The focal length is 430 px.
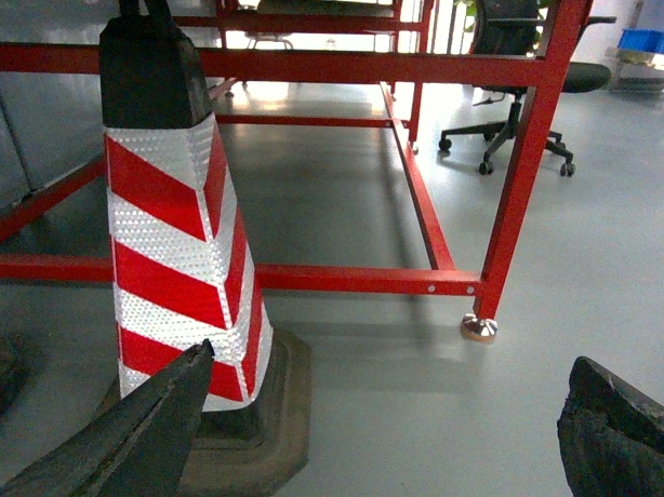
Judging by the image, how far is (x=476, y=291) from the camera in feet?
2.980

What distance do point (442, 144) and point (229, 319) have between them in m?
1.878

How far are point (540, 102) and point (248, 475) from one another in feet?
2.429

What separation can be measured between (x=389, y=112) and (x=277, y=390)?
75.94 inches

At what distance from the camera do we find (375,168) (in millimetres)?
1971

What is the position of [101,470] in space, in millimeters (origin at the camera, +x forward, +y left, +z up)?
(64, 35, -33)

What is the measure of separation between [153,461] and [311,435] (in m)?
0.718

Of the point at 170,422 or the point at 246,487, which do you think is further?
the point at 246,487

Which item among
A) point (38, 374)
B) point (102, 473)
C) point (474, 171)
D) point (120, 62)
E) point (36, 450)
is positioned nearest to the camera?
point (102, 473)

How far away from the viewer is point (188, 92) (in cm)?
48.4

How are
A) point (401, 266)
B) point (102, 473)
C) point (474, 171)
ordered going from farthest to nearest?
point (474, 171) > point (401, 266) > point (102, 473)

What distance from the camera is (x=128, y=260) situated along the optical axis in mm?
548

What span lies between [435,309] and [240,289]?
1.879ft

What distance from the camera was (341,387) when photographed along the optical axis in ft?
2.726

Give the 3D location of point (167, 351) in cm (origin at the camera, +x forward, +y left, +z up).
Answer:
(60.1, 23.0, -14.5)

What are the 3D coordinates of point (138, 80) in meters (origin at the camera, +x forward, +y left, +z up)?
(0.469, 0.207, 0.181)

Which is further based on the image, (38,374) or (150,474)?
(38,374)

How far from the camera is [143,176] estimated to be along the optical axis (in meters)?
0.505

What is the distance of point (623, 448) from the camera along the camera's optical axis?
2.97 inches

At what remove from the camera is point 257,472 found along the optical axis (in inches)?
25.41

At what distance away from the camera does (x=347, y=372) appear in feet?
2.840

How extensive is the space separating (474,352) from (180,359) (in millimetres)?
914

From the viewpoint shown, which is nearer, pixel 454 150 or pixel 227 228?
pixel 227 228
